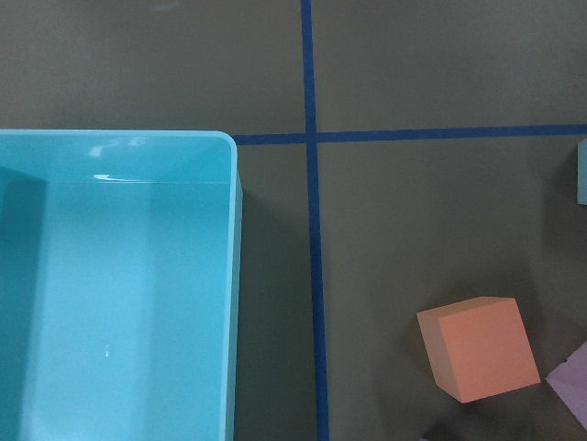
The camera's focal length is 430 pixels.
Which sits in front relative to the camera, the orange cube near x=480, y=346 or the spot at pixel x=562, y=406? the orange cube near x=480, y=346
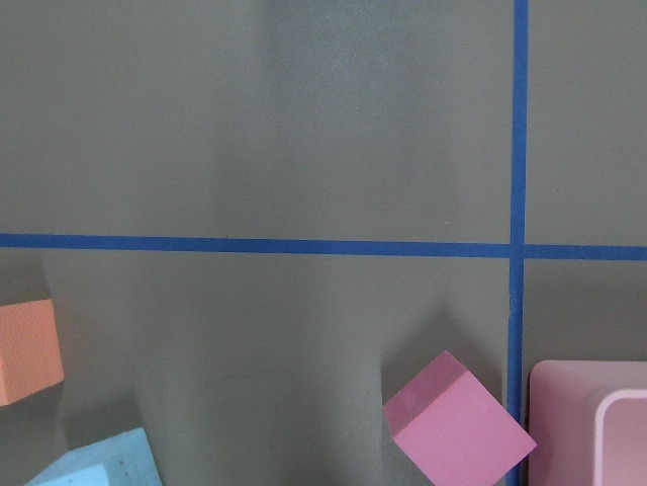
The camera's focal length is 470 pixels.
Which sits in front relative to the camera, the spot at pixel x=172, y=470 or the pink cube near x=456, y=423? the pink cube near x=456, y=423
